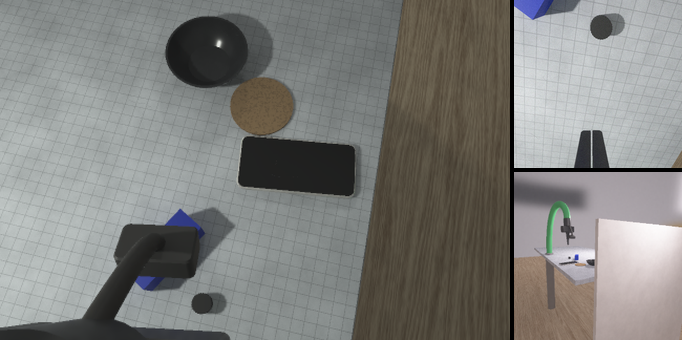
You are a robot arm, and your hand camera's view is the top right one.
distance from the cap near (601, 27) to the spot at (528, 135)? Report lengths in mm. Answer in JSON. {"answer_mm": 208}
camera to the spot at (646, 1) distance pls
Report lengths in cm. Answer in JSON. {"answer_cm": 18.6}
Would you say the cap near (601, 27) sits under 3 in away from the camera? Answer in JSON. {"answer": false}
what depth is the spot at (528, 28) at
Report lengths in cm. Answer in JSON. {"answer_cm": 19.4}
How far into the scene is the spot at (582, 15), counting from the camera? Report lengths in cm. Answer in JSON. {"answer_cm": 19.0}
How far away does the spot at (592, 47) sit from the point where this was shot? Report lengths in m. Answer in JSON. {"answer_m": 0.207}
